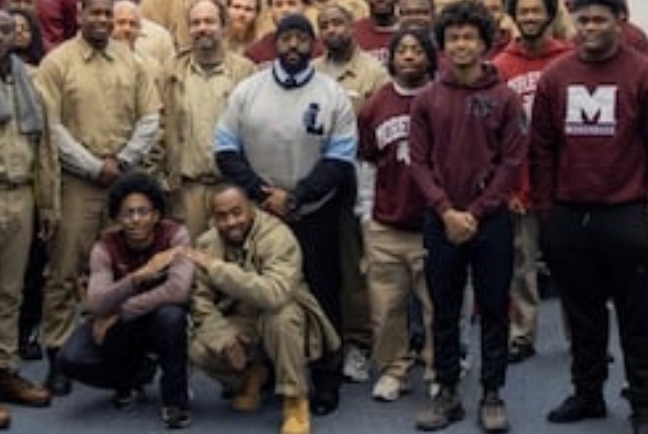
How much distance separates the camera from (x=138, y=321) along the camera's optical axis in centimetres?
479

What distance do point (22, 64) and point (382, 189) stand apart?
150cm

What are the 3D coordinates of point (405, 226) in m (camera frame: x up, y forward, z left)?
(-0.03, 5.07, -0.31)

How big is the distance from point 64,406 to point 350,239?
51.3 inches

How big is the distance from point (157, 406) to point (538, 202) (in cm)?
161

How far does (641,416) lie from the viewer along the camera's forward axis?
15.1ft

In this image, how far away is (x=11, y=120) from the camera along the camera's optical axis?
507 centimetres

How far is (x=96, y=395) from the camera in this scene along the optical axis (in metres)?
5.14

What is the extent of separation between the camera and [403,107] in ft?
16.5

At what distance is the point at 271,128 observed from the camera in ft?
16.7

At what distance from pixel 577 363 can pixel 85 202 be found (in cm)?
203

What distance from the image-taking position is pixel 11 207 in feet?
16.7

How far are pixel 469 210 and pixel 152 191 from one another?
1153mm

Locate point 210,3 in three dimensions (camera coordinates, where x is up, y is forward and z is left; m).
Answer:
(0.89, 5.51, 0.47)

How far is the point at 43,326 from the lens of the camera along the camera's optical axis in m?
5.51

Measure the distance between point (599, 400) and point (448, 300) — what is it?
654 mm

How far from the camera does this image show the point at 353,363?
17.7ft

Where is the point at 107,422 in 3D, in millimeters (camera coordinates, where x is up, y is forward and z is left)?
(-735, 4810, 780)
